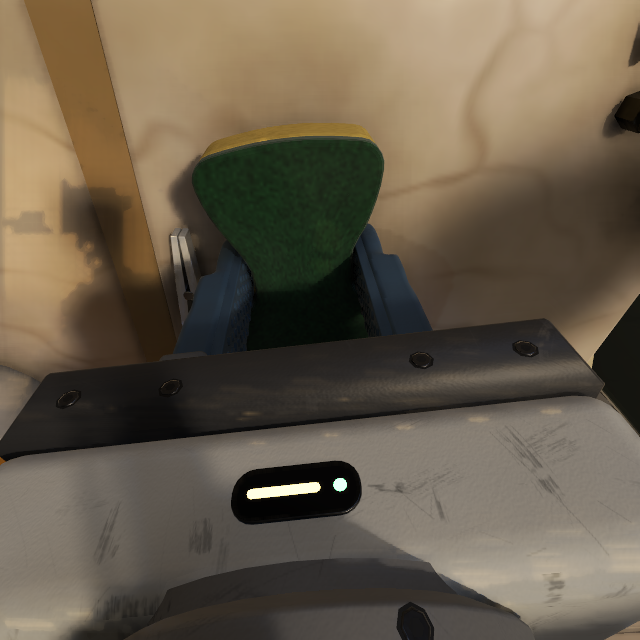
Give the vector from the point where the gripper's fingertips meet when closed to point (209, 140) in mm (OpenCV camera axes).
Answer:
(-41, -50, 3)

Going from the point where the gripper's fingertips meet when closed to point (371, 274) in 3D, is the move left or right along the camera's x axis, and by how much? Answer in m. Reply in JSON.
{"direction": "right", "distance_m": 0.026}

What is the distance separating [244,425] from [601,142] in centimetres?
21.3

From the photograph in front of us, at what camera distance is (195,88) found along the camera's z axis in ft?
0.496

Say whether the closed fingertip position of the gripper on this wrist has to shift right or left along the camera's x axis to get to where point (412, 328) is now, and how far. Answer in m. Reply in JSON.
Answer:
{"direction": "right", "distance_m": 0.034}

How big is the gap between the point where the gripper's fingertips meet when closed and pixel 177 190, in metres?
0.070

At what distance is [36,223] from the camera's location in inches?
7.34

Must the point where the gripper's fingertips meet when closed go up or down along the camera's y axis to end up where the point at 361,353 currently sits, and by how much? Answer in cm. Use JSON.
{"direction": "down", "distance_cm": 3.7}

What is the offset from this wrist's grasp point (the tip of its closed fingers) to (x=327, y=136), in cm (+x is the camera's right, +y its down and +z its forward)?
(1.1, -2.9, -4.4)

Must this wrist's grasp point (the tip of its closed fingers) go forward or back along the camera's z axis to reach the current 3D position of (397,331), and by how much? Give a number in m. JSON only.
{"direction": "back", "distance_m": 0.063}

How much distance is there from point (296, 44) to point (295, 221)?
76 mm

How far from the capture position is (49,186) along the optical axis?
0.576 feet

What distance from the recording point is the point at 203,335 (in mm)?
104

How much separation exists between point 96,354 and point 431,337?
0.242 m

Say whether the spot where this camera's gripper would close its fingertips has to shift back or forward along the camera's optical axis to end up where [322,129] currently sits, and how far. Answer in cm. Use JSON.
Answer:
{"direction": "back", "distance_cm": 3.5}

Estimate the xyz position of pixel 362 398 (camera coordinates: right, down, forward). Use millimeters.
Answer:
(8, 14, 67)

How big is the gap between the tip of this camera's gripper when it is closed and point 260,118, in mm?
60

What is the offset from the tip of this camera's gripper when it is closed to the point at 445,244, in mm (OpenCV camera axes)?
(79, -12, 44)

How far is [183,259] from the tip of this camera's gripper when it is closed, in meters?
0.069

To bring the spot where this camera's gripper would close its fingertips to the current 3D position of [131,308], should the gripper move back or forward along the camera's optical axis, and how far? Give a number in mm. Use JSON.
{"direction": "forward", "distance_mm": 56}
